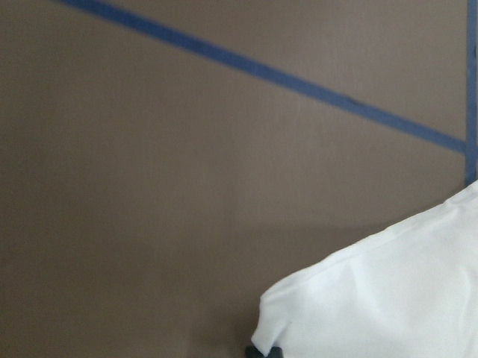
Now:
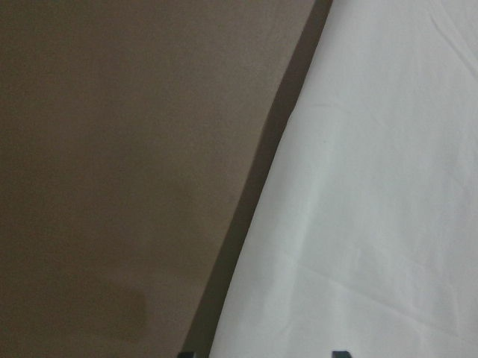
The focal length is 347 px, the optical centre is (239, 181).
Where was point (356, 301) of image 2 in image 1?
out of view
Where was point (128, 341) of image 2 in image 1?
out of view
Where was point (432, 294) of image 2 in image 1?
out of view
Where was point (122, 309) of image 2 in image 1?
out of view
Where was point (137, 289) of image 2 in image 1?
out of view
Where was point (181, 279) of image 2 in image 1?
out of view
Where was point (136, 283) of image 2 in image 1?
out of view
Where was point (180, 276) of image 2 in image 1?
out of view
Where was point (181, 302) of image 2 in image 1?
out of view
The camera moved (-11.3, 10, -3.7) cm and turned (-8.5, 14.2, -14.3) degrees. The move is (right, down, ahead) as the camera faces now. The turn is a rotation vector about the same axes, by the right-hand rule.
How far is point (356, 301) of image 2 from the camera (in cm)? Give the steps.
Match in image 1: out of view, so can't triangulate
Estimated depth: about 23.1 cm
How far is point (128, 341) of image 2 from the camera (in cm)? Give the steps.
Match in image 1: out of view, so can't triangulate
Estimated depth: about 15.7 cm
